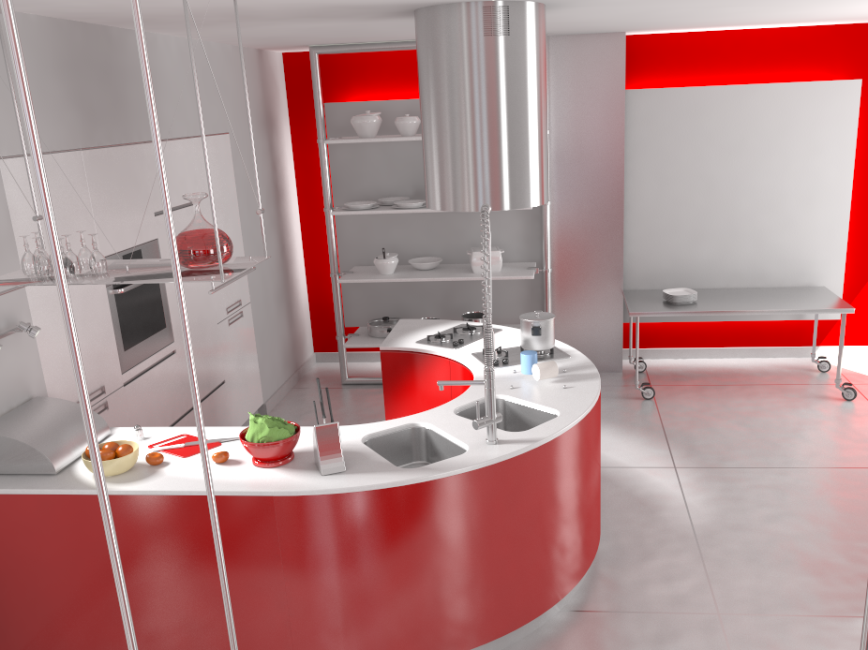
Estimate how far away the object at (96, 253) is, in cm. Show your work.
Edges: (94, 234), (100, 275)
Physical span ≈ 15.0 cm
Apparent span = sqrt((100 - 94)^2 + (275 - 234)^2) = 41 px
Focal length ≈ 830 px
Distance = focal length * physical span / apparent span = 830 * 15.0 / 41 = 303.7 cm
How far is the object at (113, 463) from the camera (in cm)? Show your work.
Edges: (83, 464), (138, 450)
Physical span ≈ 21.6 cm
Apparent span = sqrt((138 - 83)^2 + (464 - 450)^2) = 57 px
Distance = focal length * physical span / apparent span = 830 * 21.6 / 57 = 314.5 cm
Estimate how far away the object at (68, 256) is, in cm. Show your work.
Edges: (64, 235), (73, 275)
Physical span ≈ 14.7 cm
Apparent span = sqrt((73 - 64)^2 + (275 - 235)^2) = 41 px
Distance = focal length * physical span / apparent span = 830 * 14.7 / 41 = 297.6 cm
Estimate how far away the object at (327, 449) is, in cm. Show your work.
Edges: (325, 423), (332, 474)
Physical span ≈ 19.1 cm
Apparent span = sqrt((332 - 325)^2 + (474 - 423)^2) = 51 px
Distance = focal length * physical span / apparent span = 830 * 19.1 / 51 = 310.8 cm
